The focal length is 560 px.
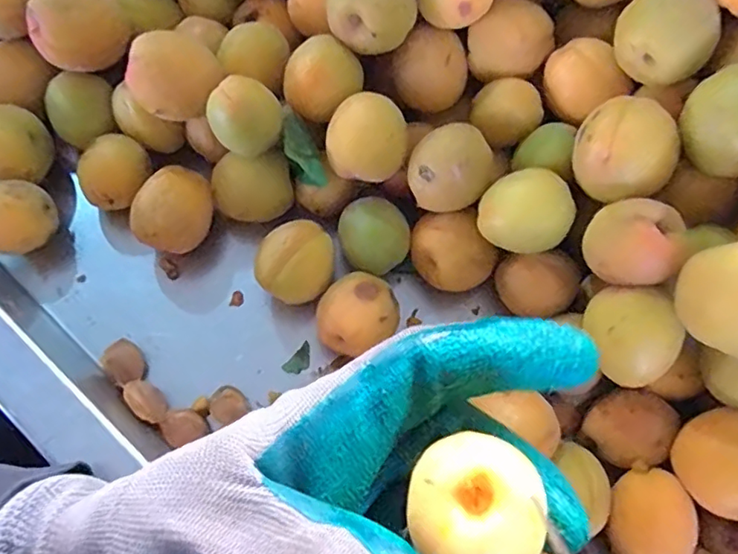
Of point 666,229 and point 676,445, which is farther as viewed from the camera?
point 676,445

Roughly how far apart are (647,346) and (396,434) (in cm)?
13.2

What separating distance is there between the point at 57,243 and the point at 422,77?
0.218 metres

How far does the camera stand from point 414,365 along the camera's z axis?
0.163 meters

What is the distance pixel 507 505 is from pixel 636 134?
17.1 cm

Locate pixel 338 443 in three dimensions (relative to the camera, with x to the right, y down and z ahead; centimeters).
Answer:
(-0.9, 4.8, 16.0)

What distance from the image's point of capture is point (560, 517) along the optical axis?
157 millimetres

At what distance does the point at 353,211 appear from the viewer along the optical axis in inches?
11.33

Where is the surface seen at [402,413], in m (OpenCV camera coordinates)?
(0.010, 0.040, 0.163)

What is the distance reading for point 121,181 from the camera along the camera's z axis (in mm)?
299

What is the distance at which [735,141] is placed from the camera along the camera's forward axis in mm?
225

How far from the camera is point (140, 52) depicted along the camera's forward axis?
10.36 inches

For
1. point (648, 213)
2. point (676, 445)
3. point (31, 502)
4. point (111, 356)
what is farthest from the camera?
point (111, 356)

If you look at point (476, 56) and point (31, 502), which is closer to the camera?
point (31, 502)

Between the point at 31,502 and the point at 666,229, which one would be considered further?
the point at 666,229

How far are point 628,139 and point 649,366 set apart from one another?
97mm

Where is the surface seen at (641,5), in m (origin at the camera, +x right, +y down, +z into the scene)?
(0.120, -0.119, 0.244)

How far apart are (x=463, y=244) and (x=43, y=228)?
8.61 inches

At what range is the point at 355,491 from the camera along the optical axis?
16.3 cm

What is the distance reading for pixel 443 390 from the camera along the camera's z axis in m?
0.164

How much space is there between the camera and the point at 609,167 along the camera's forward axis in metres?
0.238

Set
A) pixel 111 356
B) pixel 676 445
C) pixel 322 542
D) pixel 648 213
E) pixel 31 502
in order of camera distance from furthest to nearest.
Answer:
pixel 111 356 → pixel 676 445 → pixel 648 213 → pixel 31 502 → pixel 322 542

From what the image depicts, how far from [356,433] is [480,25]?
217 millimetres
